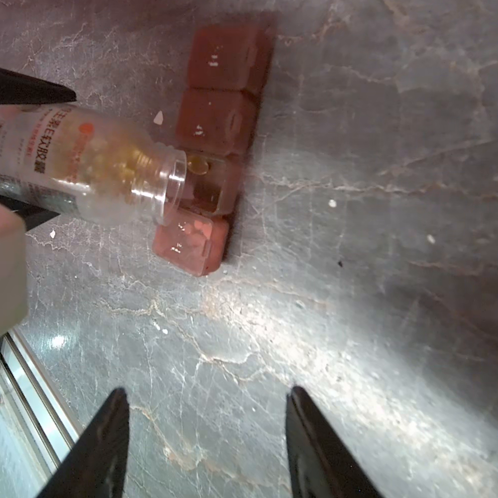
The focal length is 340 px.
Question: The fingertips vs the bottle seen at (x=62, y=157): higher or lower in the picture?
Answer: In the picture, the fingertips appear lower than the bottle seen at (x=62, y=157).

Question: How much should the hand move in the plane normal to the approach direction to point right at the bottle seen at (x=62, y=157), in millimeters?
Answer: It's 58 mm to the left and 43 mm up.

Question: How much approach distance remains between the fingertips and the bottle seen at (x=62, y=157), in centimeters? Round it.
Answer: 8 cm forward.

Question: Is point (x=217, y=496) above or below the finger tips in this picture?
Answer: In the picture, point (x=217, y=496) is below the finger tips.

